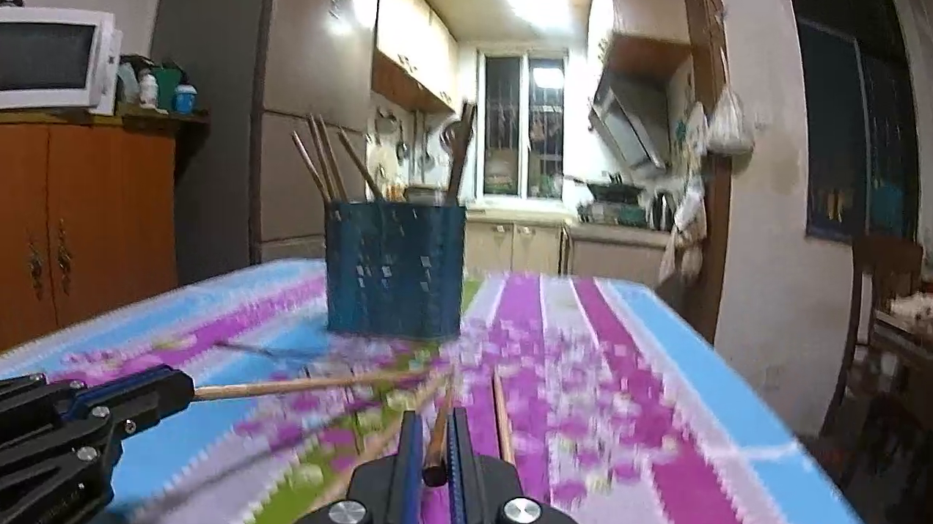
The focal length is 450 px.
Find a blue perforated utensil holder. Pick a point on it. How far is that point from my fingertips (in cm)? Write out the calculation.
Where the fingertips would meet: pixel (438, 441), depth ≈ 12.9 cm
Blue perforated utensil holder: pixel (393, 273), depth ≈ 43.7 cm
Ahead = object depth − fingertip depth = 43.7 − 12.9 = 30.8 cm
Right of the fingertips ≈ -4.1 cm
Down from the fingertips ≈ -7.9 cm
Straight-line distance = √(ahead² + right² + down²) = √(30.8² + (-4.1)² + (-7.9)²) = 32.1 cm
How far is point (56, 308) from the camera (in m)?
0.728
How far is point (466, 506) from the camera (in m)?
0.079
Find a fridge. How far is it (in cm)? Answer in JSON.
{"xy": [294, 90], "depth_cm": 108.9}
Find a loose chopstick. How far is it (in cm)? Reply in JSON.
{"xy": [501, 420], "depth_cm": 28.5}
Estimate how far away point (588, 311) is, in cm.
59.2
